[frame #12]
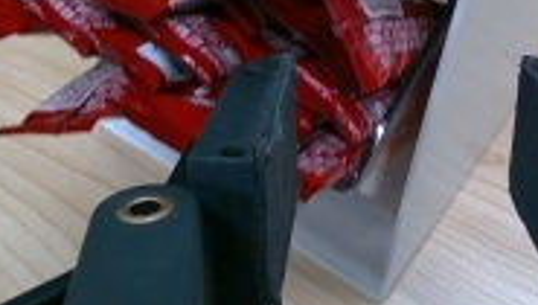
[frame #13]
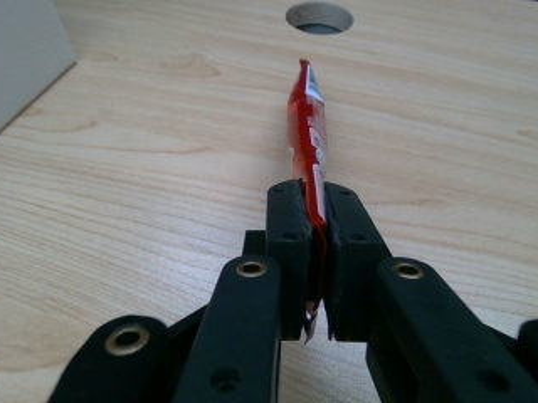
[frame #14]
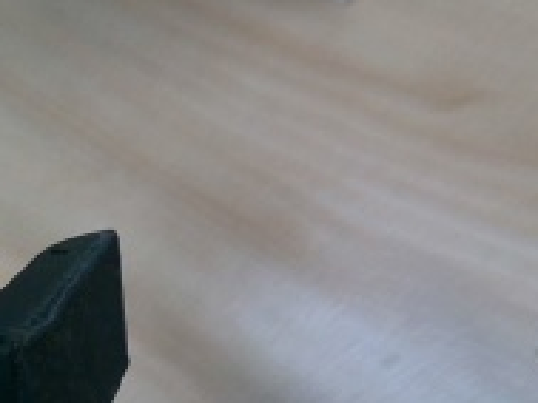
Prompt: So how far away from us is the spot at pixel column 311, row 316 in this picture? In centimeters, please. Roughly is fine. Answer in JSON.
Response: {"result_cm": 14}

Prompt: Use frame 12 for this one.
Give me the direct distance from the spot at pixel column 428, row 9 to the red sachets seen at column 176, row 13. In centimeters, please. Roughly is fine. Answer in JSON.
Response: {"result_cm": 6}

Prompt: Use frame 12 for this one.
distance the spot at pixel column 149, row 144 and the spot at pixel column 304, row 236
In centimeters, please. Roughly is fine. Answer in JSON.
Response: {"result_cm": 8}

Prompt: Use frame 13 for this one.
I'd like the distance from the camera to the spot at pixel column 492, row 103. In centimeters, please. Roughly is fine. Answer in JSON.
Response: {"result_cm": 21}

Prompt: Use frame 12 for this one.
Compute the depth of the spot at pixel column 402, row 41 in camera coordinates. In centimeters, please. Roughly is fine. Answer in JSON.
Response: {"result_cm": 14}

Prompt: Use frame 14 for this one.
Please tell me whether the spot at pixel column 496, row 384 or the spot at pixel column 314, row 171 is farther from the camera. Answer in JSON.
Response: {"result": "spot at pixel column 314, row 171"}

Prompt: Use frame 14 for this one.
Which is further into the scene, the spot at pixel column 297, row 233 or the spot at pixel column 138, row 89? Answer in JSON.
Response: {"result": "spot at pixel column 138, row 89"}

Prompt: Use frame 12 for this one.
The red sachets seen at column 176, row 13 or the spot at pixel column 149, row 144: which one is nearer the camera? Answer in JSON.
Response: {"result": "red sachets seen at column 176, row 13"}

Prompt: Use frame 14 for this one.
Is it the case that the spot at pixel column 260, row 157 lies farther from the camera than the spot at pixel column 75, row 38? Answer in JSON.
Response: {"result": false}

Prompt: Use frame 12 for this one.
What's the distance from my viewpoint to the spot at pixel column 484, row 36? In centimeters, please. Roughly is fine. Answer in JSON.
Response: {"result_cm": 16}

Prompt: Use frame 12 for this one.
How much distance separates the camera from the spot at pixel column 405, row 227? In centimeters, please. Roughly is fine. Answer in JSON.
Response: {"result_cm": 19}

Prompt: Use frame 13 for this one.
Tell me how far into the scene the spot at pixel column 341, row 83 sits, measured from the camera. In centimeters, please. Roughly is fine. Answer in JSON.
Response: {"result_cm": 22}

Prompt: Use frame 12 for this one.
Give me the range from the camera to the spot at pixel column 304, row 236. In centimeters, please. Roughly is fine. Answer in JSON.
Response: {"result_cm": 23}

